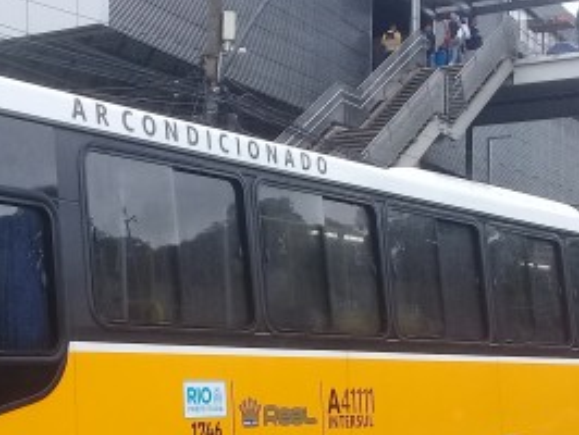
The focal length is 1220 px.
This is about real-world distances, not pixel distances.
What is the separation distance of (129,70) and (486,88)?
32.6 feet

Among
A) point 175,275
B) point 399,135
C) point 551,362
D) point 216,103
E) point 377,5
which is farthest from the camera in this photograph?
point 377,5

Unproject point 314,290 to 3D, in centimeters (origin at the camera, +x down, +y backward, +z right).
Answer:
(49, -828, 17)

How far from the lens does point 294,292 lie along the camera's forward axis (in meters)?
8.09

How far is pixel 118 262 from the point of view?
266 inches

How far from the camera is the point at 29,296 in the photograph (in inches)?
243

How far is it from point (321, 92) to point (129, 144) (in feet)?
78.3

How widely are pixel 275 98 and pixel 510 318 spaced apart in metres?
18.5

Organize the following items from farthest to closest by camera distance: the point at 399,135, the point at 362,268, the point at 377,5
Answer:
the point at 377,5, the point at 399,135, the point at 362,268

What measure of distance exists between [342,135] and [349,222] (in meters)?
16.6

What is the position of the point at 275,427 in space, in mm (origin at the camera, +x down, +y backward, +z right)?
(1320, -7685, -84)

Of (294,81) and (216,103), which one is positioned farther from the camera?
(294,81)

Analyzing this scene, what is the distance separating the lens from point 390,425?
8814mm

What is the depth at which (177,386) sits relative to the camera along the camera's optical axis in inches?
274

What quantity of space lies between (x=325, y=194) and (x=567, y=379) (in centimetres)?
382

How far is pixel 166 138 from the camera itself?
288 inches

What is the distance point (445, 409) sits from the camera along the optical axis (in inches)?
372

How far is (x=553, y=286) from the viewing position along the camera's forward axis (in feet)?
37.0

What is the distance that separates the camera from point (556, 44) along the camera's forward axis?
34009 mm

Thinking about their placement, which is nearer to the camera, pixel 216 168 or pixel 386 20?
pixel 216 168

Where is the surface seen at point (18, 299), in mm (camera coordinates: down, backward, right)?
(406, -6091, -1367)

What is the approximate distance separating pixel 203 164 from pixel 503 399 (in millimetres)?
3985
